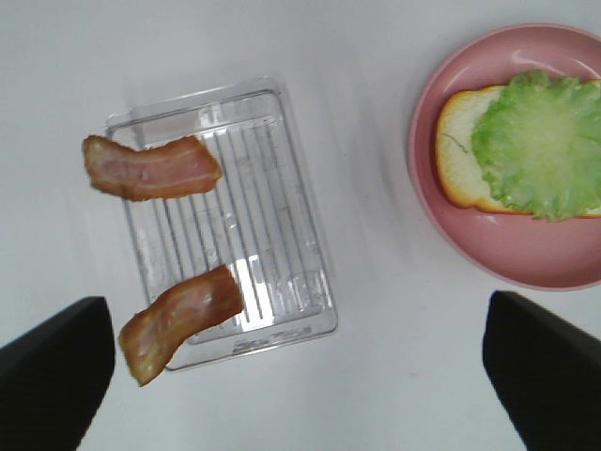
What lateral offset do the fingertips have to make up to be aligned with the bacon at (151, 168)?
left by 11.7cm
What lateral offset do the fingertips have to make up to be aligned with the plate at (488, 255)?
right by 15.5cm
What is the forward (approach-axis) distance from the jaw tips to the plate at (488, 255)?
23.1cm
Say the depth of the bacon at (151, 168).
38.1cm
